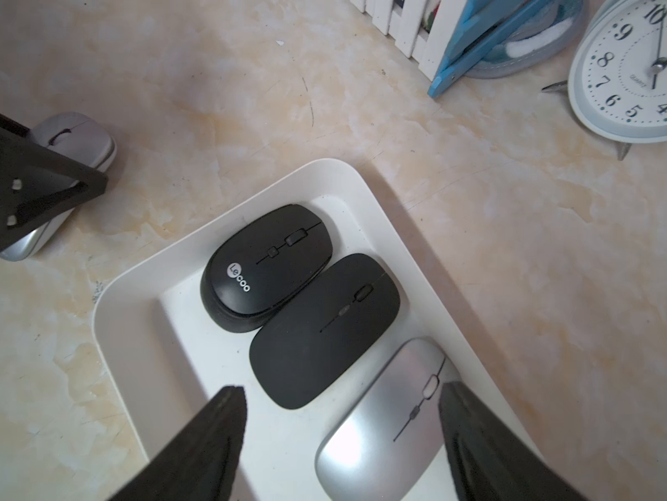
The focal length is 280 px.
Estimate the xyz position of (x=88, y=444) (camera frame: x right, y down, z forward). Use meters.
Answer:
(-0.166, 0.122, 0.194)

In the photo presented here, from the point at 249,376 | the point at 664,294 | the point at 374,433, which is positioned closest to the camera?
the point at 374,433

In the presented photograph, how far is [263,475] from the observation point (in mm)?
191

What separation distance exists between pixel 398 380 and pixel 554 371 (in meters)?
0.129

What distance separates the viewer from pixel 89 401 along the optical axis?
19.9 cm

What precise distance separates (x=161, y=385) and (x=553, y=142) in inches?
14.31

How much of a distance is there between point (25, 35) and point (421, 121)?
364mm

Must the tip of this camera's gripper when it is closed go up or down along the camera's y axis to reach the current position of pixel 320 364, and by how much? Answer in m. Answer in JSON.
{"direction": "down", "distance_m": 0.019}

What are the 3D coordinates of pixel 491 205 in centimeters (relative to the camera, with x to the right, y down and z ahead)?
(13.5, -3.6, 23.5)

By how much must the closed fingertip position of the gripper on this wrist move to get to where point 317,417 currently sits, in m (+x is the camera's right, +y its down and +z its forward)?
(-0.013, 0.060, 0.102)

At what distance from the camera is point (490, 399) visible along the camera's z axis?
0.177 m

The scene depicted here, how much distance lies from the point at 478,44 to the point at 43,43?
0.382 metres

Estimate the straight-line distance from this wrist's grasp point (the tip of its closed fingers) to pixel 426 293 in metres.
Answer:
0.112

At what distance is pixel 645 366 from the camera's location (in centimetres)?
21.3

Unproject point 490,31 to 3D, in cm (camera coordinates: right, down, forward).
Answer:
(13.3, -17.2, 23.2)

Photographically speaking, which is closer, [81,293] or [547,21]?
[81,293]

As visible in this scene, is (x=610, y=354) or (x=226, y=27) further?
(x=226, y=27)

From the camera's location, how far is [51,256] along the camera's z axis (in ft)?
0.713

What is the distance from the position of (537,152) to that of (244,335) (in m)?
0.287

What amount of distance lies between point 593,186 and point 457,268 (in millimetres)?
146

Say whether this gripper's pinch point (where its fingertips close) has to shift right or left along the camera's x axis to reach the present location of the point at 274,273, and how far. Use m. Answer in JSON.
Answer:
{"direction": "left", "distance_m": 0.041}

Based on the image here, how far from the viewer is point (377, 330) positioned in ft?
0.626

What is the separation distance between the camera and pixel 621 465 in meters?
0.200

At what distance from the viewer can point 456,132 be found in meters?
0.247

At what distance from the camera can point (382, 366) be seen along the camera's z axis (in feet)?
0.674

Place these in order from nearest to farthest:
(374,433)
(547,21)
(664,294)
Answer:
(374,433) < (664,294) < (547,21)
